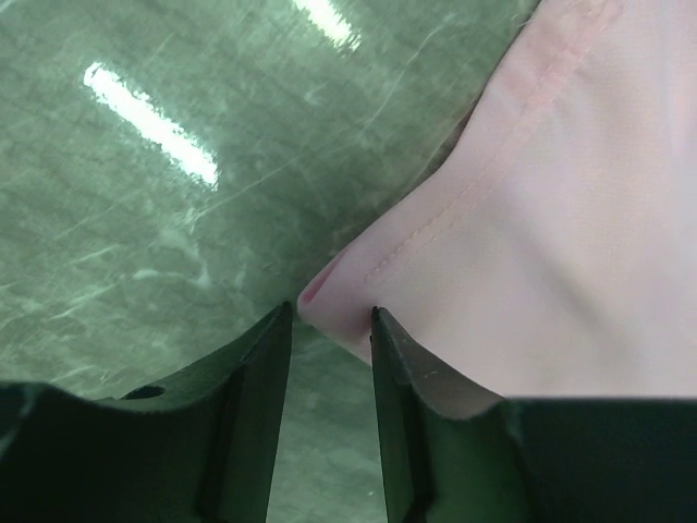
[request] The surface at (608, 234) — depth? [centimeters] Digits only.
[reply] 15.5
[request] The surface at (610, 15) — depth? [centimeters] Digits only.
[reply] 12.7
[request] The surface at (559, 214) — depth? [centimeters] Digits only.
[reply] 14.9
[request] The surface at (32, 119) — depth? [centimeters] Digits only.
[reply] 12.0
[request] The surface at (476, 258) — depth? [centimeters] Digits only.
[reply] 15.1
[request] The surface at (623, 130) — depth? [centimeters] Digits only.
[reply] 14.1
